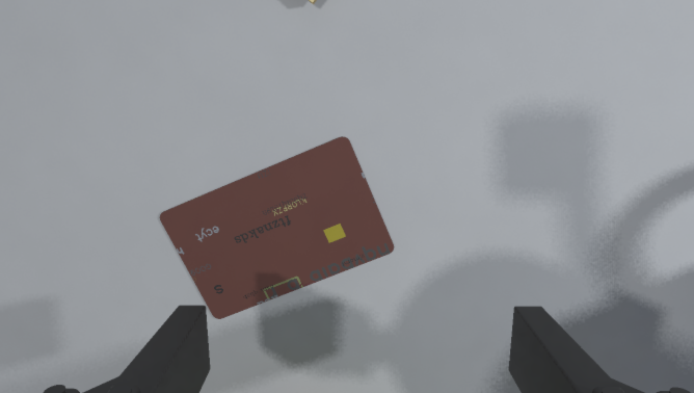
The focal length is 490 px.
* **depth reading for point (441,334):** 218mm
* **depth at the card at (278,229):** 204mm
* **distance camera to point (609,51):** 186mm
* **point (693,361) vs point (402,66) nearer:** point (402,66)
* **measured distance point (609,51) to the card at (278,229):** 146mm
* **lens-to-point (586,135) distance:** 194mm
